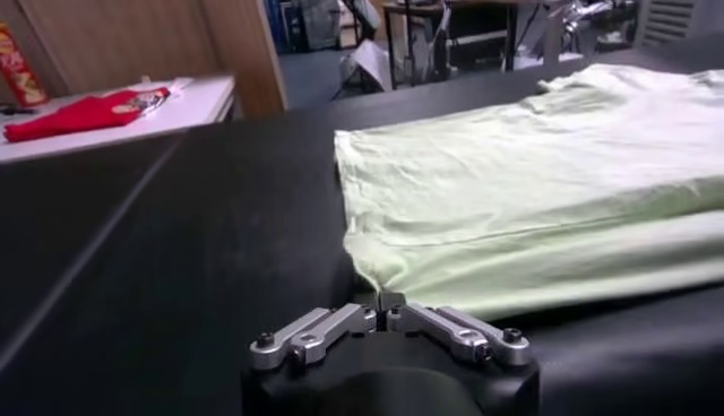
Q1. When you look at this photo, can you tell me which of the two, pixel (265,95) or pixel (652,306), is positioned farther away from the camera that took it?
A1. Pixel (265,95)

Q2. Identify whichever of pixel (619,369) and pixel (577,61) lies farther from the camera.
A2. Pixel (577,61)

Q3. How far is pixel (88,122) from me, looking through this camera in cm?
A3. Around 73.8 cm

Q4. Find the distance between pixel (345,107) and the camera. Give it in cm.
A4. Around 62.0 cm

